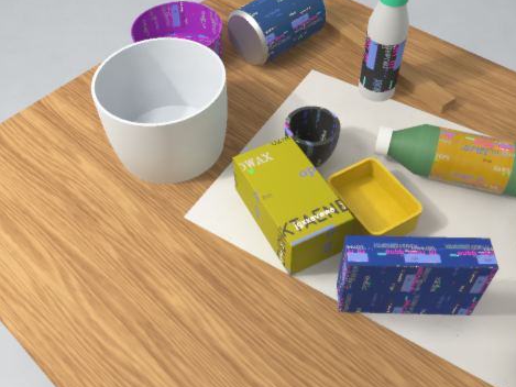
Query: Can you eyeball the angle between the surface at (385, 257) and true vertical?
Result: Roughly 90 degrees.
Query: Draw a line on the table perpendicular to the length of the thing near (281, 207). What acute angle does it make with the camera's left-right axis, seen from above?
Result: Roughly 26 degrees.
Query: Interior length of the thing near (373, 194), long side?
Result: Roughly 2.9 in.
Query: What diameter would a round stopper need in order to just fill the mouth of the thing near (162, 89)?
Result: Roughly 5.0 in.
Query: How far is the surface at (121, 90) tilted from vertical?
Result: Roughly 4 degrees.
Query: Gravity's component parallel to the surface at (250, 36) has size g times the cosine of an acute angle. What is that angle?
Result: Roughly 0 degrees.
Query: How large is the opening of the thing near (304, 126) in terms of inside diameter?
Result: Roughly 1.9 in.
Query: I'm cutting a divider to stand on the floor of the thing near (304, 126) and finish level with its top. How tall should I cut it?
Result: Roughly 1.7 in.
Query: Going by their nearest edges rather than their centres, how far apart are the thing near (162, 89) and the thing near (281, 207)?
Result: Roughly 1.3 in.
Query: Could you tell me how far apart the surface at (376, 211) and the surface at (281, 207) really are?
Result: Roughly 4.4 in.
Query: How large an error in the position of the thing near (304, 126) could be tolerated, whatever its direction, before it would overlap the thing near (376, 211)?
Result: Roughly 1.0 in.
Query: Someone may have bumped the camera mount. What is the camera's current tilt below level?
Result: Roughly 52 degrees.
